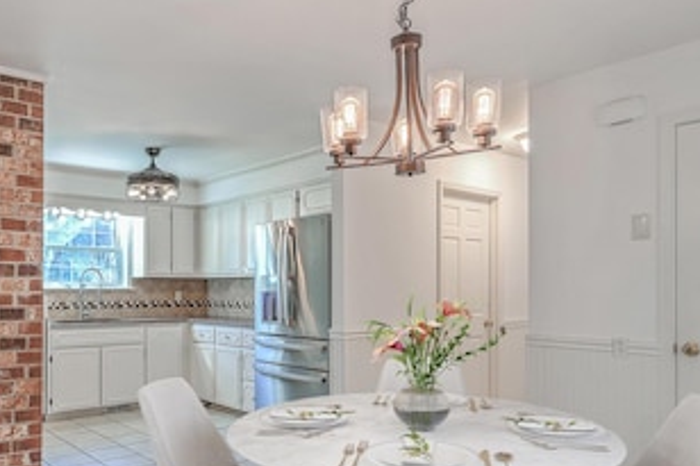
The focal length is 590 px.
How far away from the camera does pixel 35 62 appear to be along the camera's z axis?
2821mm

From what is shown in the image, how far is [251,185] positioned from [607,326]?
3.26 metres

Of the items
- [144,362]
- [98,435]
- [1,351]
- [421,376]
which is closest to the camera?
[421,376]

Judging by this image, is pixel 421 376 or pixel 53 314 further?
pixel 53 314

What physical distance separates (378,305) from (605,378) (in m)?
1.44

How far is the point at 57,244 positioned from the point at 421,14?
167 inches

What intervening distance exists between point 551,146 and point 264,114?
5.67 ft

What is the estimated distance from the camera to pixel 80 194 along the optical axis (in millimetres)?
5285

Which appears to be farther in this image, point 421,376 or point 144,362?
point 144,362

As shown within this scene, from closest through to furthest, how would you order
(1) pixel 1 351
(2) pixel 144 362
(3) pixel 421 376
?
(3) pixel 421 376, (1) pixel 1 351, (2) pixel 144 362

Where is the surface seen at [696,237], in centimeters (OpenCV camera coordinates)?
(158, 5, 313)

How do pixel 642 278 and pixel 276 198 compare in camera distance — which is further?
pixel 276 198

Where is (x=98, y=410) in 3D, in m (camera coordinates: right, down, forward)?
(-2.31, 1.63, 4.98)

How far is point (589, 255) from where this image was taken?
11.3 feet

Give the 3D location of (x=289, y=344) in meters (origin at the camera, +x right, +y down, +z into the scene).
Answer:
(-0.48, 0.86, 4.43)

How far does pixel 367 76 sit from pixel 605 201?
55.8 inches

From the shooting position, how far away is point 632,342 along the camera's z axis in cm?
326

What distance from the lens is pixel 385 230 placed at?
13.9ft

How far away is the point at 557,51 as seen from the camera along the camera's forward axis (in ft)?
10.6

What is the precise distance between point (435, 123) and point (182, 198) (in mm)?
4382

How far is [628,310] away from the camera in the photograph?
10.8 ft

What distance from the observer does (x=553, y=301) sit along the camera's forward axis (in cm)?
356

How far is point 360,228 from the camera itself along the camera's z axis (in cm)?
410
